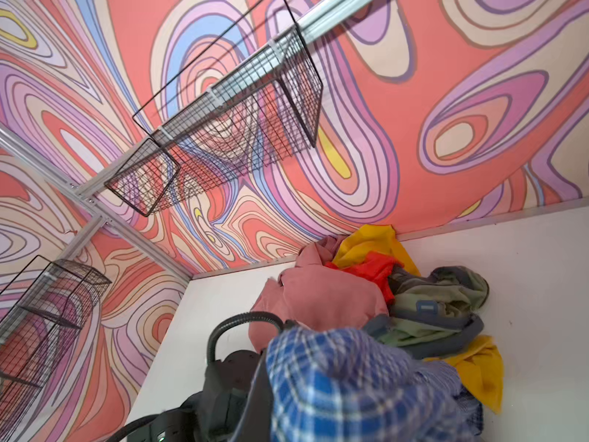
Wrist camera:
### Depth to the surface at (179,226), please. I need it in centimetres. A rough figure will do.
79 cm.

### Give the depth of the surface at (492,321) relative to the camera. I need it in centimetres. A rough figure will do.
42 cm.

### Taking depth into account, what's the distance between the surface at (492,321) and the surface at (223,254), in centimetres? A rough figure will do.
71 cm.

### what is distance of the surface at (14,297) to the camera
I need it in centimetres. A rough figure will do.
58 cm.

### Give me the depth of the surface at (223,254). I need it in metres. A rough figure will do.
0.85 m.

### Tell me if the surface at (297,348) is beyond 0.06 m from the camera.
Yes.

